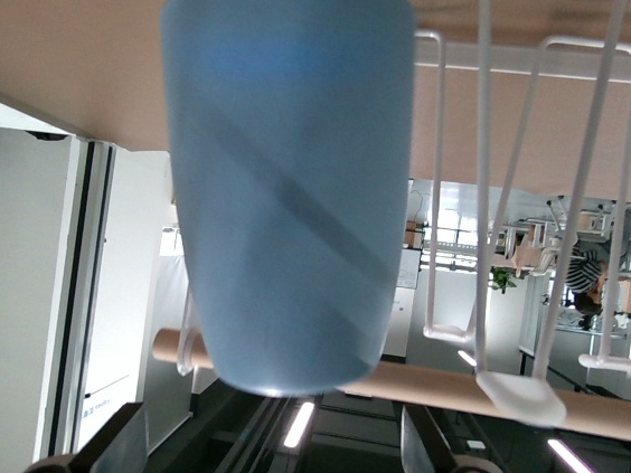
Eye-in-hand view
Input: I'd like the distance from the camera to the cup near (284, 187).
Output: 10.2cm.
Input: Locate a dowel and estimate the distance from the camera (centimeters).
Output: (603, 417), 15.8cm
